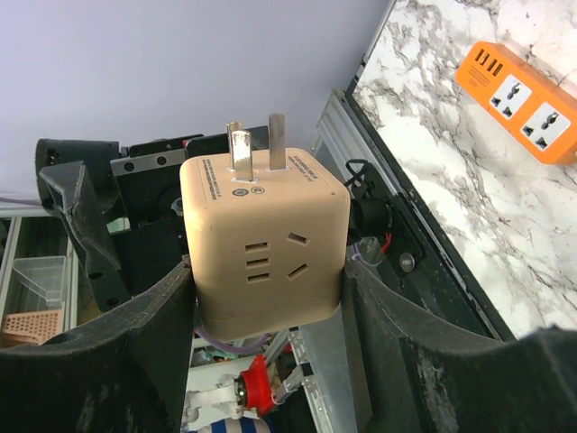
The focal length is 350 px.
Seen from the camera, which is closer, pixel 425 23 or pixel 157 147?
pixel 157 147

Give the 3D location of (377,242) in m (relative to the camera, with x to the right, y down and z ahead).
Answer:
(0.146, 0.039, 0.601)

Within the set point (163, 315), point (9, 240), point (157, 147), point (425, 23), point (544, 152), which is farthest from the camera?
point (9, 240)

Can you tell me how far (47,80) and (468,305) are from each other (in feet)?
2.26

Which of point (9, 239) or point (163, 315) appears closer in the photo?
point (163, 315)

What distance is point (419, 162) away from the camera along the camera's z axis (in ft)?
1.69

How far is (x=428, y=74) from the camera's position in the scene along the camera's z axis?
491 millimetres

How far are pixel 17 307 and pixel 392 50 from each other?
2.22 meters

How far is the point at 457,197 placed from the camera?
1.503 ft

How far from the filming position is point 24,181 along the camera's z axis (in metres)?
0.66

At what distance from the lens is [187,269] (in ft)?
0.42

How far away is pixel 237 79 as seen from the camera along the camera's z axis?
25.03 inches

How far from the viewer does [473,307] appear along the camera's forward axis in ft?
1.47

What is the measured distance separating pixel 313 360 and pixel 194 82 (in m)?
0.67

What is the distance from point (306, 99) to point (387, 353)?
0.69 metres

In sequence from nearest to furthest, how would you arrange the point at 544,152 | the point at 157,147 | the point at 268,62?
the point at 157,147 < the point at 544,152 < the point at 268,62

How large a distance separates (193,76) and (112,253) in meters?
0.50

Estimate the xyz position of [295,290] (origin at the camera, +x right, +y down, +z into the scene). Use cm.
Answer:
(0.1, 2.6, 12.8)

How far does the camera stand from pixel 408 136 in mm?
534

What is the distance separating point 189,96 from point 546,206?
56.2 cm

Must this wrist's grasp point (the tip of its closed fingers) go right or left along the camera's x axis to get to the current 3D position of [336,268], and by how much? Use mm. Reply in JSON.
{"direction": "right", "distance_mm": 23}

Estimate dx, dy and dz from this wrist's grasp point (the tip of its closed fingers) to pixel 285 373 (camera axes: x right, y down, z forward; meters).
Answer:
(-0.011, 0.423, 0.856)

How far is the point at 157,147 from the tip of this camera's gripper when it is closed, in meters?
0.14

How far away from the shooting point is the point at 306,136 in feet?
2.60

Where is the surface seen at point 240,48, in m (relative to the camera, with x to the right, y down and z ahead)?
(-0.086, -0.287, 0.592)

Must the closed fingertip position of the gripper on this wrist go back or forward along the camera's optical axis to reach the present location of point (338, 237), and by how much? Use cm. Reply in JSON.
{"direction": "back", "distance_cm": 2.5}

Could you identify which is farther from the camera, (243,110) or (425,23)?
(243,110)
